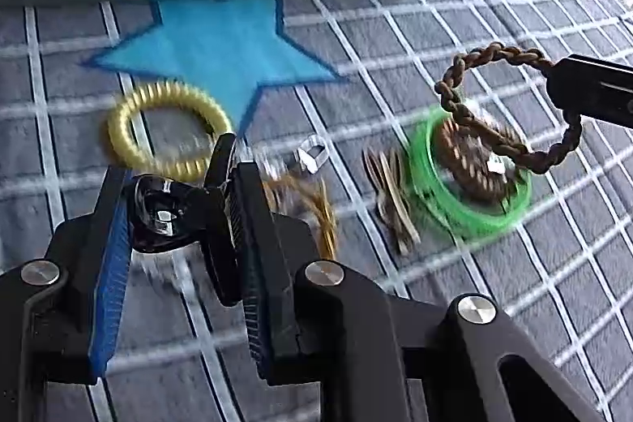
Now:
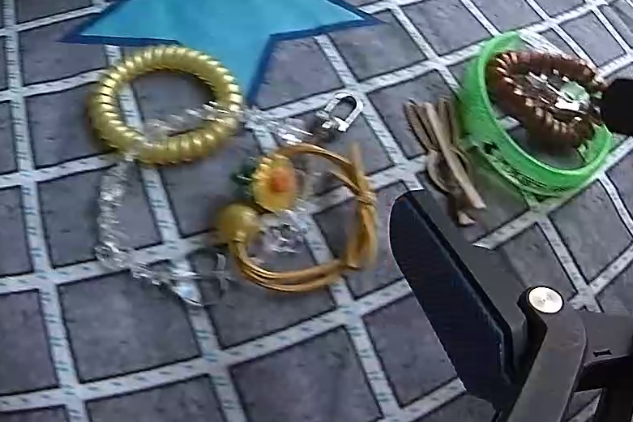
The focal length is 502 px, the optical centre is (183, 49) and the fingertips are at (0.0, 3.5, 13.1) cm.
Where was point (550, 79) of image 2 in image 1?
[484, 144]
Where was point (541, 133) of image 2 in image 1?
[471, 187]
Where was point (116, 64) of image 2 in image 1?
[129, 93]
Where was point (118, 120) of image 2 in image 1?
[133, 143]
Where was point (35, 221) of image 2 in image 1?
[58, 220]
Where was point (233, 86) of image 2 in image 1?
[228, 125]
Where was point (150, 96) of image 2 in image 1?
[157, 125]
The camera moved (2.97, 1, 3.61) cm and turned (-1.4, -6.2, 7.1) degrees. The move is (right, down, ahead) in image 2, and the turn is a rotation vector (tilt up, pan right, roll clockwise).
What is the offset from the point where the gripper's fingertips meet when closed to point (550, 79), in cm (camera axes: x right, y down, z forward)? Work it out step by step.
Match in image 1: (484, 144)
Lens distortion: too large to triangulate
Depth ≈ 17.1 cm
Right of the camera ≈ 15.6 cm
Down from the camera ≈ 1.3 cm
Offset = (right, down, depth) − fingertips = (15.6, 1.3, 17.1) − (0.0, 3.5, 13.1) = (15.6, -2.2, 4.0) cm
Between the fingers? no
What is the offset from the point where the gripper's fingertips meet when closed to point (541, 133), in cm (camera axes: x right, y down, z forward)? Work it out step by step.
Match in image 1: (471, 187)
Lens distortion: too large to triangulate
Depth ≈ 16.1 cm
Right of the camera ≈ 14.2 cm
Down from the camera ≈ 3.3 cm
Offset = (right, down, depth) − fingertips = (14.2, 3.3, 16.1) − (0.0, 3.5, 13.1) = (14.2, -0.2, 3.0) cm
Between the fingers? no
